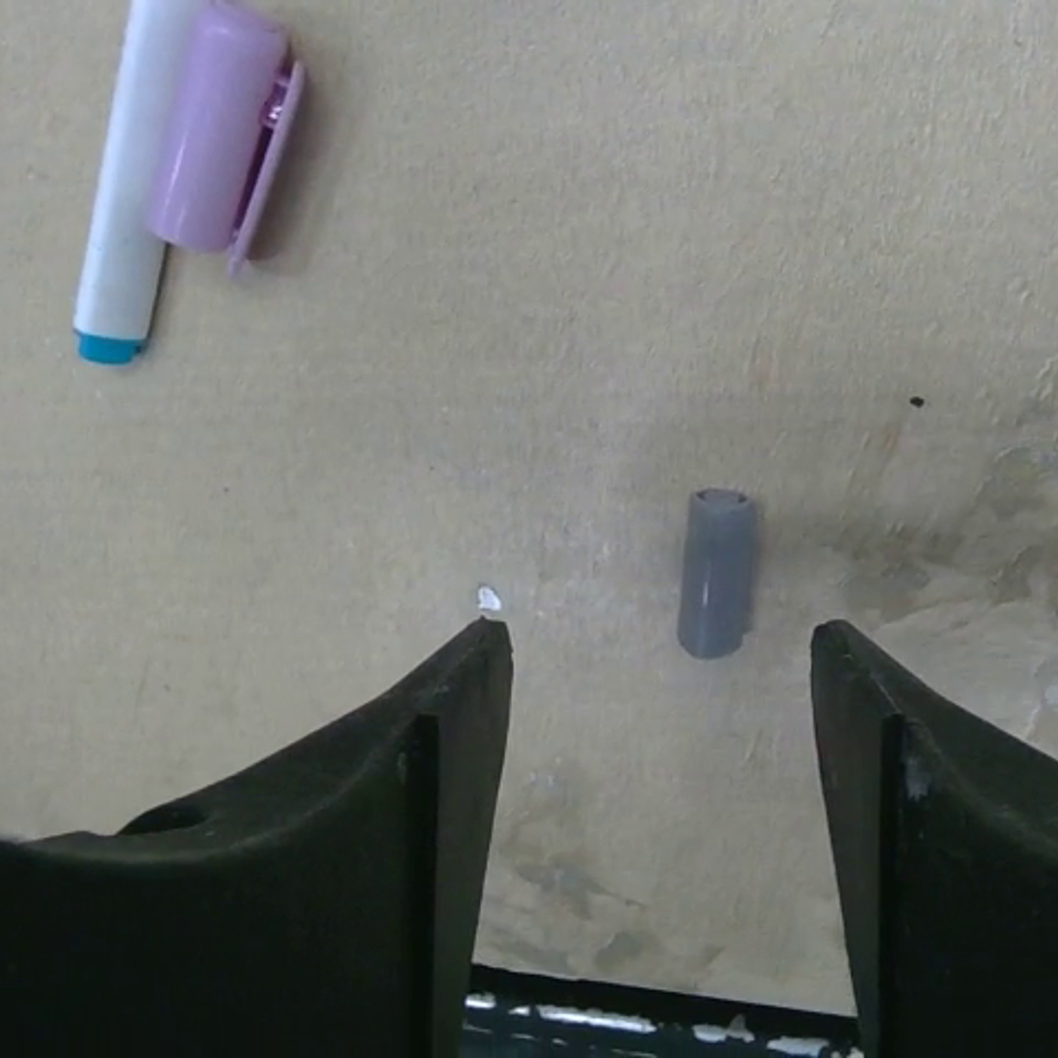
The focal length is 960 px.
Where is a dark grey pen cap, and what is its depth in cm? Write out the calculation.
Location: (719, 523)
Opposite edges: (710, 658), (726, 489)
Span in pixels = √((726 - 710)² + (658 - 489)²) = 170 px
True span ≈ 3.3 cm
Distance = focal length · true span / span in pixels = 960 · 3.3 / 170 = 18.6 cm
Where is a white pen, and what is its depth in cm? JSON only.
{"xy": [117, 296], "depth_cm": 18.4}
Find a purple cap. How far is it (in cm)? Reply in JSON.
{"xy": [241, 82], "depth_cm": 15.6}
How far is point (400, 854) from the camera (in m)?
0.09
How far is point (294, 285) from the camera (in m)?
0.19
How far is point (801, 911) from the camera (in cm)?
20.6
